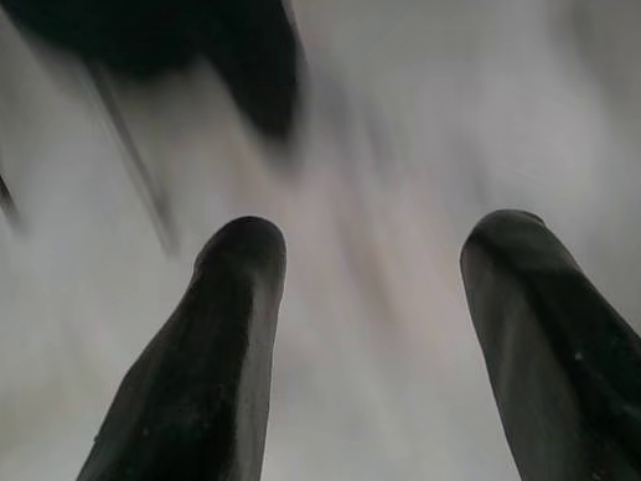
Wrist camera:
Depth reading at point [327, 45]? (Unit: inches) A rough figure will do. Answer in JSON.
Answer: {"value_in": 30}
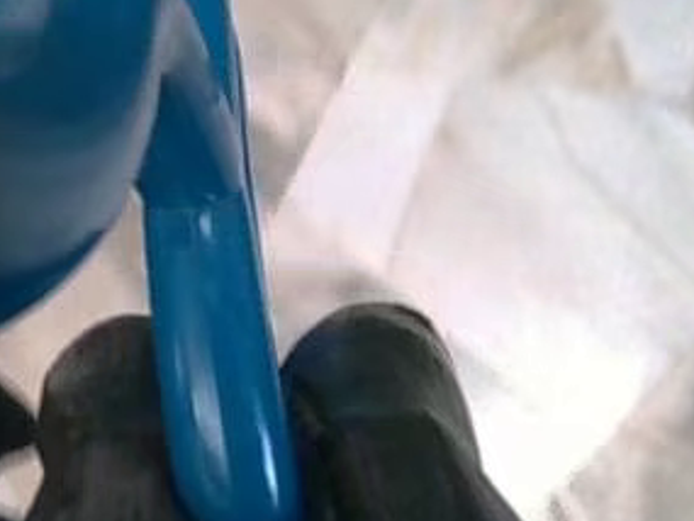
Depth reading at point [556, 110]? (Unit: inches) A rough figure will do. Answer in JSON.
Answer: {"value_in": 36}
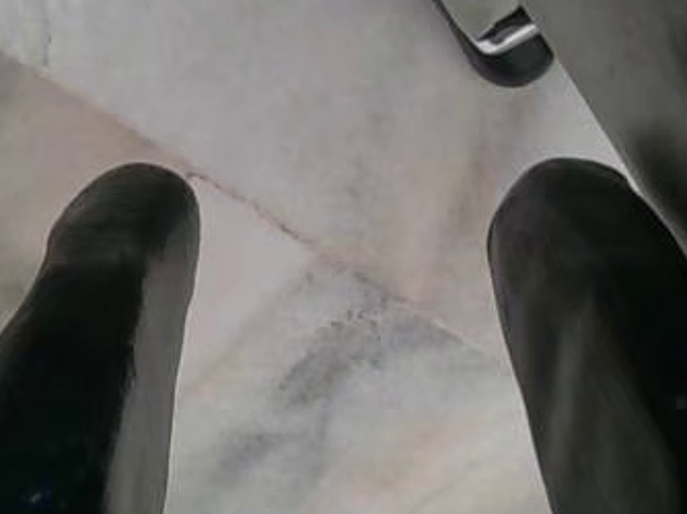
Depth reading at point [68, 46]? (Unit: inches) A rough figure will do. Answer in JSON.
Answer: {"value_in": 21}
